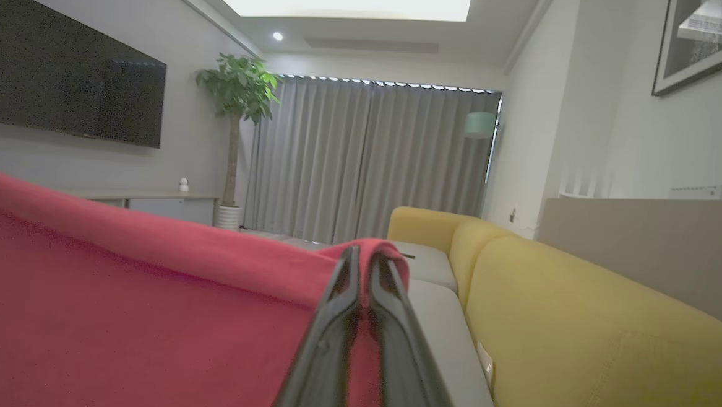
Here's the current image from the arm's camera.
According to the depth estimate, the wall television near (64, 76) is 1.88 m from the camera.
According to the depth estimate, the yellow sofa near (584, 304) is 0.55 m from the camera.
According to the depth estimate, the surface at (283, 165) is 4.13 m from the camera.
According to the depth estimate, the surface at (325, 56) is 3.96 m from the camera.
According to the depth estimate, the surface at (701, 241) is 0.62 m from the camera.
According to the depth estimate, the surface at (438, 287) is 1.50 m from the camera.
